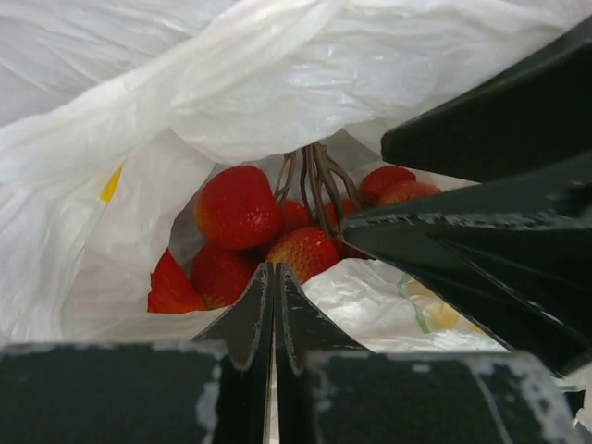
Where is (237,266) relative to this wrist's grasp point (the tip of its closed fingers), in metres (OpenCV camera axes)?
(-0.019, 0.002, 0.037)

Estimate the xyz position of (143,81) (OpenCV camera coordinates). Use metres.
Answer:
(-0.046, -0.042, 0.118)

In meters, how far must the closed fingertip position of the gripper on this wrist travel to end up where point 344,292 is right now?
0.042

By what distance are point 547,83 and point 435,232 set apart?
0.191 feet

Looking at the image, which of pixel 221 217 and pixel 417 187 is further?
pixel 417 187

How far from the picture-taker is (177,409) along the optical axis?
0.030 metres

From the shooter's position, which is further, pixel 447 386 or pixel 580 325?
pixel 580 325

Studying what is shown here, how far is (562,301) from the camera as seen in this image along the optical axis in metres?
0.111

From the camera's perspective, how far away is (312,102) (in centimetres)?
13.3

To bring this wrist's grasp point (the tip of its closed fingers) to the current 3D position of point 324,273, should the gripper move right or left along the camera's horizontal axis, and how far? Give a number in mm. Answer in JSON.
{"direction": "right", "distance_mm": 20}

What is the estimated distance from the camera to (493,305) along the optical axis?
127 millimetres

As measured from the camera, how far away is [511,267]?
11.4cm

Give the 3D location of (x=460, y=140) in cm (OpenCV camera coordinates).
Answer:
(6.0, -3.0, 15.0)

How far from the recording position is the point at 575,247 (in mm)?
101

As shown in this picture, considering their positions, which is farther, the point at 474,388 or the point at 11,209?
the point at 11,209

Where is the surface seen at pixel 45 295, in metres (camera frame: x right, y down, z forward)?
(-0.089, 0.026, 0.138)

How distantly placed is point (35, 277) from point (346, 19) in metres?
0.133

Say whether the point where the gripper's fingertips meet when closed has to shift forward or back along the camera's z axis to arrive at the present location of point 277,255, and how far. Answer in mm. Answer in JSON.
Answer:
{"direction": "forward", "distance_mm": 36}

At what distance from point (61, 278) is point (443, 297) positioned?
5.16 inches

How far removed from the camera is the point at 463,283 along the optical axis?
12.8 cm

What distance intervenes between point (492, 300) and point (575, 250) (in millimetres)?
31

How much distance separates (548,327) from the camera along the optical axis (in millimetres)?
118

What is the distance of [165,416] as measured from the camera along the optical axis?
0.029 metres

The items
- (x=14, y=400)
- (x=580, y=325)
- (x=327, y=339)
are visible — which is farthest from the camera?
(x=580, y=325)

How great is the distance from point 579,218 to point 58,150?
0.141 metres

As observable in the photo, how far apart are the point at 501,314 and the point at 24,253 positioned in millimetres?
159

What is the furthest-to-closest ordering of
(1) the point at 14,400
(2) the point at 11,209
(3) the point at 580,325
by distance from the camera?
(2) the point at 11,209
(3) the point at 580,325
(1) the point at 14,400
